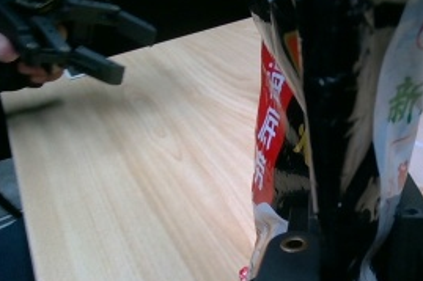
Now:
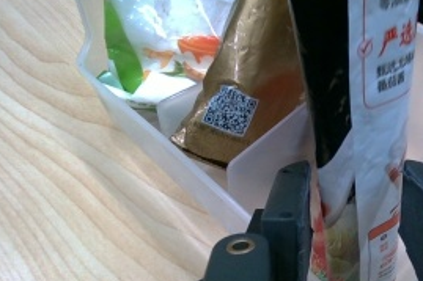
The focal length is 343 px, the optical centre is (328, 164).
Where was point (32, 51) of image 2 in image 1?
[232, 76]
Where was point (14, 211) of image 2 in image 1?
[246, 144]
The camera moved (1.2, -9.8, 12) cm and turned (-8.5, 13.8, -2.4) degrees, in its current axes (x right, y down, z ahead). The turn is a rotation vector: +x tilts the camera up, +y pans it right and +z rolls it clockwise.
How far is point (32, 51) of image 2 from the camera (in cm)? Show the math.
In image 1: (232, 76)
Lens distortion: small
With the camera's turn undone = (232, 76) rotated by (8.5, -13.8, 2.4) degrees = (131, -1)
Shift in x = 131 - 32 = 99 px
Pixels from centre = 131 - 328 = -197 px
Depth = (focal length × move right - pixels from centre × move ahead) / shift = (343 × 1.2 - (-197) × 12) / 99 = (411.6 - (-2364)) / 99 = 2775.6 / 99 = 28.0 cm
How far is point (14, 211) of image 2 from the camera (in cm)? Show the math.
In image 1: (246, 144)
Lens distortion: small
With the camera's turn undone = (246, 144) rotated by (8.5, -13.8, 2.4) degrees = (150, 82)
Shift in x = 150 - 14 = 136 px
Pixels from centre = 150 - 328 = -178 px
Depth = (focal length × move right - pixels from centre × move ahead) / shift = (343 × 1.2 - (-178) × 12) / 136 = (411.6 - (-2136)) / 136 = 2547.6 / 136 = 18.7 cm
